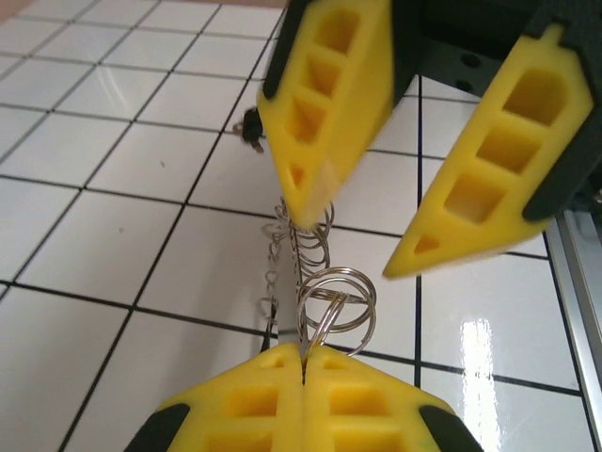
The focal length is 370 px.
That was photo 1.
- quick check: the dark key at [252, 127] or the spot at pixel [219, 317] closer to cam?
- The closer one is the spot at pixel [219, 317].
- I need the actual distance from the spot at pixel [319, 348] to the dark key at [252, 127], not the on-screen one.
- My estimate is 12.5 in.
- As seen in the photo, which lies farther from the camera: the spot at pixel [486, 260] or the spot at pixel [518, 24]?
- My answer is the spot at pixel [486, 260].
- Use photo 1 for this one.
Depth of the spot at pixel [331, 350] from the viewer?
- The camera is 3.4 in from the spot at pixel [331, 350].
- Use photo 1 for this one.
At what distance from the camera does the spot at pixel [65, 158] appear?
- Around 14.2 in.
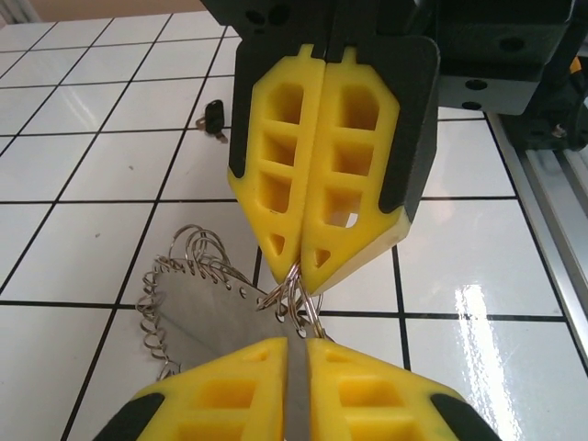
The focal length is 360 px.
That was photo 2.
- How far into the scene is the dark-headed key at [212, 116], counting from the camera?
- The depth is 14.7 in.
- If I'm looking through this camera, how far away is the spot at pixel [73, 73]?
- Estimated at 18.9 in.
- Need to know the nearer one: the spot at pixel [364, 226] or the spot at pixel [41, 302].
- I'd say the spot at pixel [364, 226].
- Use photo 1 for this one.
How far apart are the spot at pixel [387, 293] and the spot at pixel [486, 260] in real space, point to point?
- Roughly 3.3 in.
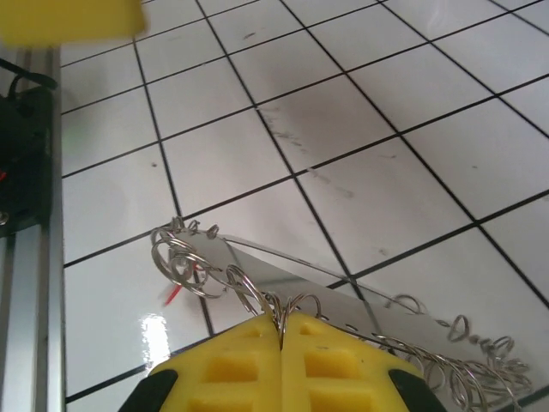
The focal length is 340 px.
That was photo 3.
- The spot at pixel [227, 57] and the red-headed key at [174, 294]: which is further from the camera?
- The spot at pixel [227, 57].
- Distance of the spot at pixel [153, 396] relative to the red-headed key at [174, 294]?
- Just about 7.6 in.
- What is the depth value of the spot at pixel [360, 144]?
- Depth: 11.5 in.
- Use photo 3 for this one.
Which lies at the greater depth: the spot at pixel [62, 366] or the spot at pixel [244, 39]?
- The farther one is the spot at pixel [244, 39].
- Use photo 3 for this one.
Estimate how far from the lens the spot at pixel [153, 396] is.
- 2.2 in, roughly.
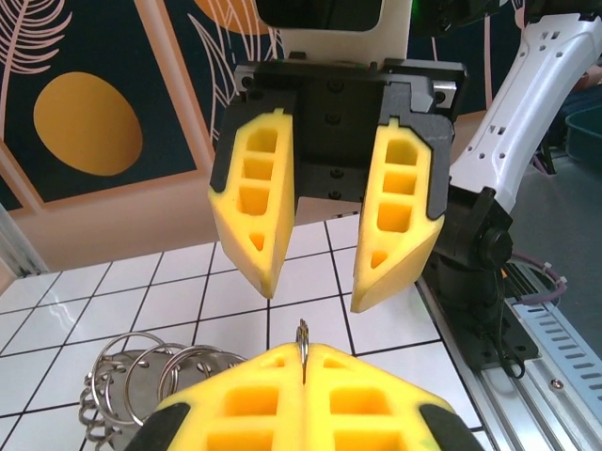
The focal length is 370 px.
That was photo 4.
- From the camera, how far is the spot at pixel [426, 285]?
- I'd estimate 18.9 in.
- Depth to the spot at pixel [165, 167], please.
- 26.9 in or so.
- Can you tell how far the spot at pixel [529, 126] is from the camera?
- 13.6 in.
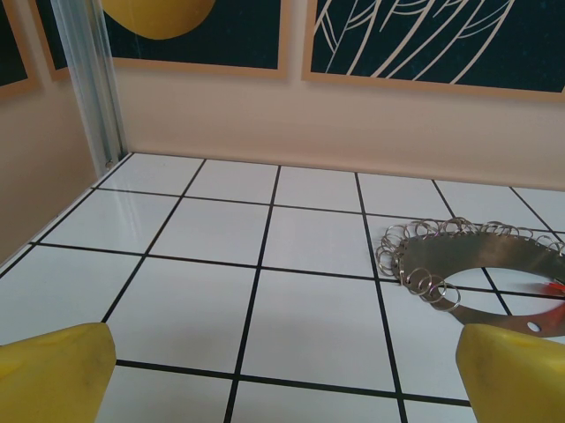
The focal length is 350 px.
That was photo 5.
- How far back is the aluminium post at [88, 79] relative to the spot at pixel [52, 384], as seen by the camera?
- Looks like 14.4 in.
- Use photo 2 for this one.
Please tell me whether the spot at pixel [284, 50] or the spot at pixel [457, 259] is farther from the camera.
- I'd go with the spot at pixel [457, 259].
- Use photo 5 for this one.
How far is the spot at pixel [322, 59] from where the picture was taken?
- The spot at pixel [322, 59] sits about 16.9 in away.
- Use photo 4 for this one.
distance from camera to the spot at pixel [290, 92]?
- Estimated at 5.7 in.
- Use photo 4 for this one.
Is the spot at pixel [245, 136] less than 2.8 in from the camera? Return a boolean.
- False
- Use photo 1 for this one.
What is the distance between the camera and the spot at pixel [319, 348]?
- It's 3.5 in away.
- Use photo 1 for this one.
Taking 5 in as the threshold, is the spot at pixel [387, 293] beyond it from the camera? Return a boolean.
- True
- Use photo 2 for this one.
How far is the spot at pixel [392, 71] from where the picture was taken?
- 3.2 in.
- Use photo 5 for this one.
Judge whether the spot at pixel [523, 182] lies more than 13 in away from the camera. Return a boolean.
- True
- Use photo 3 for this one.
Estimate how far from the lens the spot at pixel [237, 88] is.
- The spot at pixel [237, 88] sits about 14.1 in away.
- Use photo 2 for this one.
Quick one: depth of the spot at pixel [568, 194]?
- The spot at pixel [568, 194] sits about 11.1 in away.
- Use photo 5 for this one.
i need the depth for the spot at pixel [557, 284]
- I'd estimate 11.7 in.
